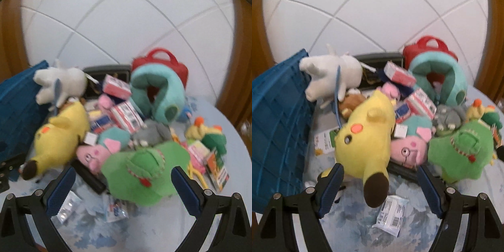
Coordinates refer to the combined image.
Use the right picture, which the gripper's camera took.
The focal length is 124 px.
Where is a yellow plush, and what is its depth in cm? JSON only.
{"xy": [366, 135], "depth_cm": 23.4}
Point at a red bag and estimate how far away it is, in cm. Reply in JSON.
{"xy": [430, 47], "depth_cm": 47.2}
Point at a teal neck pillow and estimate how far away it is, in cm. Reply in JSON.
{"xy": [446, 77], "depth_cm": 39.9}
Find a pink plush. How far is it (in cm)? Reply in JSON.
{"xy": [408, 150], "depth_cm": 32.0}
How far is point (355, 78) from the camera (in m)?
0.434
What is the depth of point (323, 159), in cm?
37.8
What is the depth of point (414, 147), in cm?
32.0
